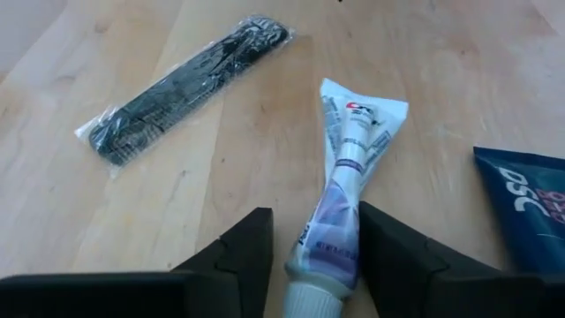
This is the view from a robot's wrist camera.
Q: If the small white-and-purple tube at pixel (345, 177) were nudged slightly to the left from the camera's view, would the small white-and-purple tube at pixel (345, 177) and the black comb at pixel (185, 84) end up further apart or closer together?
A: closer together
Q: If you cut the photo in half but wanted to keep the black comb at pixel (185, 84), which half would you throw away, left or right?
A: right
